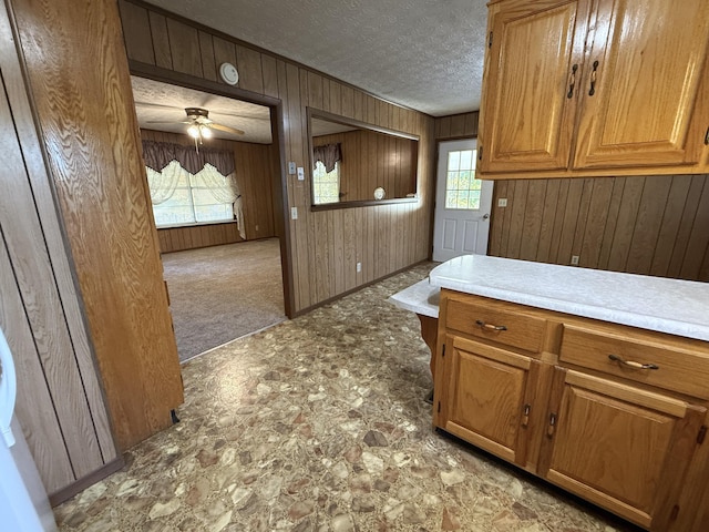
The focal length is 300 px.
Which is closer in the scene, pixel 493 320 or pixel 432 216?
pixel 493 320

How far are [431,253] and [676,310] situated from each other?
4421 mm

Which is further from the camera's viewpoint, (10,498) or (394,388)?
(394,388)

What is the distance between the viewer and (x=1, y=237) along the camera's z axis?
1076 millimetres

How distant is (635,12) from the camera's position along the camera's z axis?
43.0 inches

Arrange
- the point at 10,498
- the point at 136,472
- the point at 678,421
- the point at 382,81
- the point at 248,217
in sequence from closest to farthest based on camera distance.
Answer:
the point at 10,498 → the point at 678,421 → the point at 136,472 → the point at 382,81 → the point at 248,217

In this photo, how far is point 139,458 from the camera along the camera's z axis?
1521mm

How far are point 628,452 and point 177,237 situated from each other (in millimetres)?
7319

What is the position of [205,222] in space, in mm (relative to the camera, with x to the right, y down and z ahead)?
(-3449, -1013, 6836)

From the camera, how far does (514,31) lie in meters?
1.33

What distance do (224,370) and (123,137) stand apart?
1650 millimetres

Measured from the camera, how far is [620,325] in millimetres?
1000

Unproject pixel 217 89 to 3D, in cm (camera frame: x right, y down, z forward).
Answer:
(-103, -132, 221)

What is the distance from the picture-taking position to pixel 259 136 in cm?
636

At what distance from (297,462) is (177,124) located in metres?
5.87

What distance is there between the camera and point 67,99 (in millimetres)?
1214

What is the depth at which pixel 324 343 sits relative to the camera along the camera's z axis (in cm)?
264

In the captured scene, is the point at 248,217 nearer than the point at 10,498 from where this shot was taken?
No

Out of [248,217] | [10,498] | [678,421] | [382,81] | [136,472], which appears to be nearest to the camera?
[10,498]

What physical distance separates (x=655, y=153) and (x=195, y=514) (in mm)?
2355

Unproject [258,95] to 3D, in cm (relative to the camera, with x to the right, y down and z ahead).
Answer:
(-80, -142, 247)

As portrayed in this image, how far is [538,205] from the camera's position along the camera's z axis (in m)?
3.75

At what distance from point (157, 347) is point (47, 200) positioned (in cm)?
84
